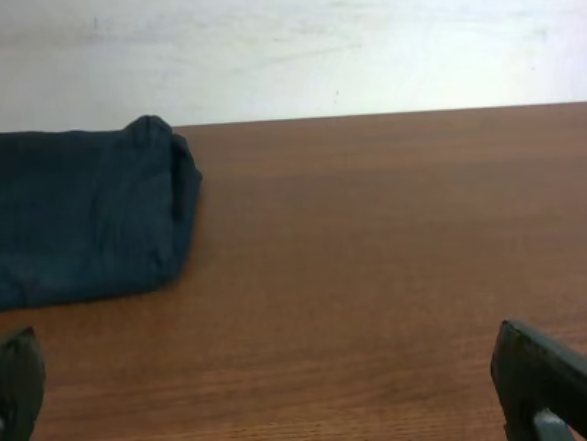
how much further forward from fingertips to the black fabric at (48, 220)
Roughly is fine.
250 millimetres
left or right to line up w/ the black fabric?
Left
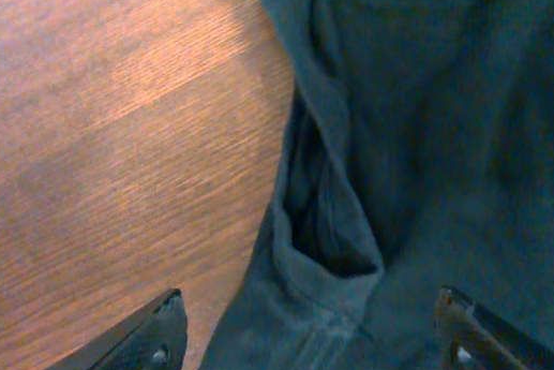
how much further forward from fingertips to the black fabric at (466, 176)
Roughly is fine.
74 millimetres
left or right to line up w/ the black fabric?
Right
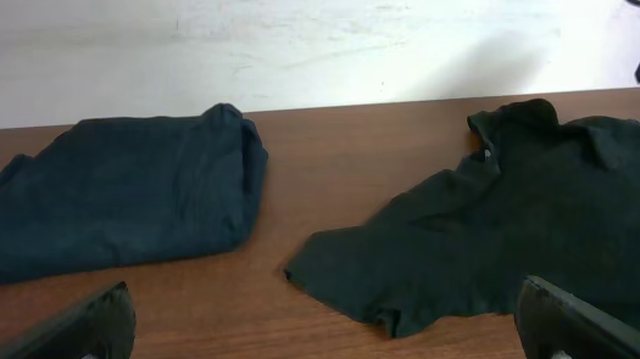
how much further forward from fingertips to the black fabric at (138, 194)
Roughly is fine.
246 millimetres
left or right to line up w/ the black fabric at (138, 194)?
Left
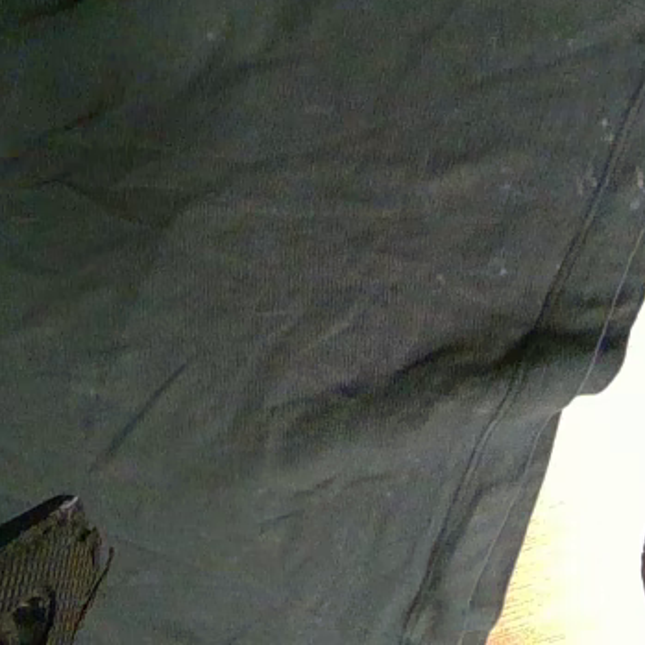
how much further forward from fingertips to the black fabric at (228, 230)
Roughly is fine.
150 millimetres
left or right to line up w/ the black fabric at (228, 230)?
Left
